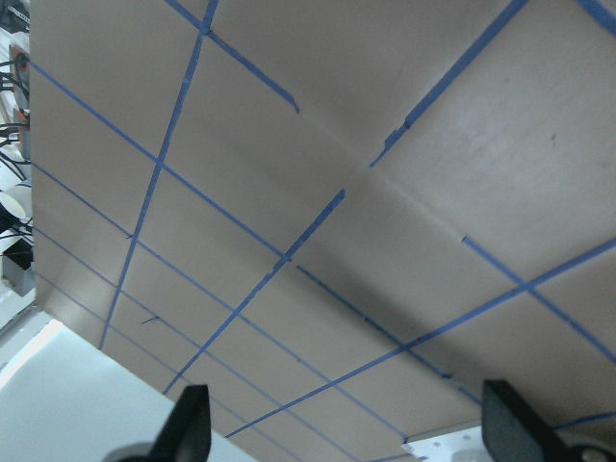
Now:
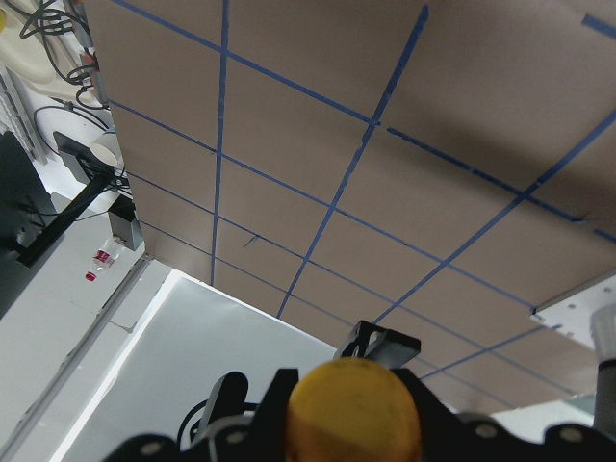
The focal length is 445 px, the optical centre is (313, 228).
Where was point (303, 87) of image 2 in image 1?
[228, 212]
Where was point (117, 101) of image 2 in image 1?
[41, 167]
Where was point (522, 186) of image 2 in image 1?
[404, 340]
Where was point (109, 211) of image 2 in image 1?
[4, 254]
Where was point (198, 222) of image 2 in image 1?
[98, 290]
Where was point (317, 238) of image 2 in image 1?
[216, 334]
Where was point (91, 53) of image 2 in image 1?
[26, 114]
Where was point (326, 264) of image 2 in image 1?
[222, 358]
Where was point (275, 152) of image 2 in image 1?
[191, 254]
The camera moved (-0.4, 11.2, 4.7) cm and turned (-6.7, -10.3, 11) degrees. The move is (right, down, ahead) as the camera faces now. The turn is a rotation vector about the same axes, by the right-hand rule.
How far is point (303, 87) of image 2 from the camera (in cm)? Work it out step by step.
Match in image 1: (228, 212)
Lens distortion: small
Without the rotation = (228, 212) rotated by (6.7, 10.3, -11) degrees = (302, 169)
Shift in y = 169 - 87 = 82 px
Pixels from centre = 169 - 228 = -59 px
Depth = (focal length × move down - pixels from centre × move ahead) / shift = (445 × 11.2 - (-59) × 4.7) / 82 = (4984 - (-277.3)) / 82 = 5261.3 / 82 = 64.2 cm
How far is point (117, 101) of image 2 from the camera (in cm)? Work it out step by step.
Match in image 1: (41, 167)
Lens distortion: small
Without the rotation = (41, 167) rotated by (6.7, 10.3, -11) degrees = (127, 163)
Shift in y = 163 - 101 = 62 px
Pixels from centre = 163 - 228 = -65 px
Depth = (focal length × move down - pixels from centre × move ahead) / shift = (445 × 11.2 - (-65) × 4.7) / 62 = (4984 - (-305.5)) / 62 = 5289.5 / 62 = 85.3 cm
